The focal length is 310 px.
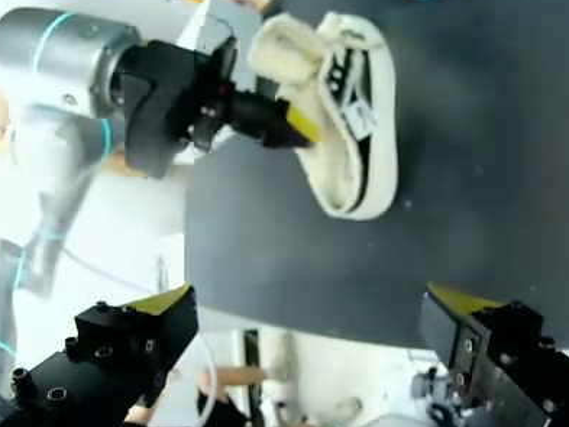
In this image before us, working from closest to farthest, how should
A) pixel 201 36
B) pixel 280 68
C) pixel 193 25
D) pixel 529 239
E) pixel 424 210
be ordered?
pixel 529 239 → pixel 424 210 → pixel 280 68 → pixel 201 36 → pixel 193 25

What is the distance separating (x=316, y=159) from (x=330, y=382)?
133.3cm

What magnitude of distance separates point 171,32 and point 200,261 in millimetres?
1727

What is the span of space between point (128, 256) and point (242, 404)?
3.830ft

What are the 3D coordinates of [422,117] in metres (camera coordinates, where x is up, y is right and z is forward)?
(0.096, 0.139, 0.280)

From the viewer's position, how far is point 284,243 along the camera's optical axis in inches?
17.88

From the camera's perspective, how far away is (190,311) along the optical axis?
110 millimetres

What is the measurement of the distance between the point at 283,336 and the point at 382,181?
4.854 ft

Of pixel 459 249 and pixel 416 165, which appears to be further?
pixel 416 165

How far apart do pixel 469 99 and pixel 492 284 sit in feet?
0.56

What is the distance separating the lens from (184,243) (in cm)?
84.4

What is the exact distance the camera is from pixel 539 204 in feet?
0.59

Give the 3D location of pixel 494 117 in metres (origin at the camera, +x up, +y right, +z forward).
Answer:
(0.081, 0.184, 0.215)

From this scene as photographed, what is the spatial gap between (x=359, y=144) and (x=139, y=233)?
4.901ft

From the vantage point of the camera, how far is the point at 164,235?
158.1 cm

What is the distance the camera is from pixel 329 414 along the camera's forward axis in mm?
1256

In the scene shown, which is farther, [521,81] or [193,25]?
[193,25]

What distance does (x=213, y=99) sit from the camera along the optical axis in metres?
0.24

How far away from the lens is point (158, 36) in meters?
1.65

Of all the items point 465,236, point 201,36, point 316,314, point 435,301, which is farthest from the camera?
point 201,36

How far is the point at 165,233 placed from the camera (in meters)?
1.58

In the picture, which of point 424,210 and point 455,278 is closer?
point 455,278

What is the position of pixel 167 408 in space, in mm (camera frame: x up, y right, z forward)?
(-1145, -698, 1432)
